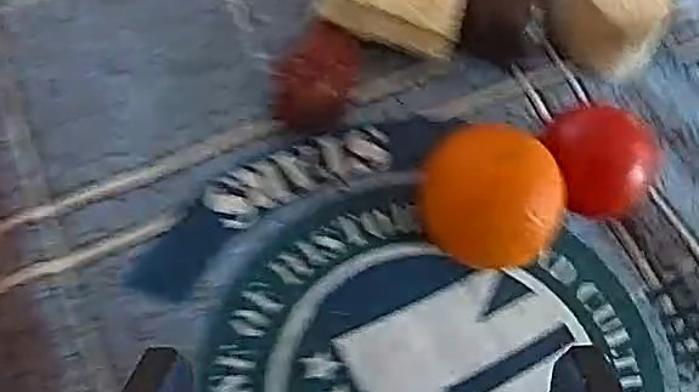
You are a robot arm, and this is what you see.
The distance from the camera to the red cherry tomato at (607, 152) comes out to 0.184 metres.
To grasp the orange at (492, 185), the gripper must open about 0.035 metres.
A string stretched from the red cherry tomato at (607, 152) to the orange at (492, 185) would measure 0.035 metres.
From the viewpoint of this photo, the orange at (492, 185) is 0.171 metres away.
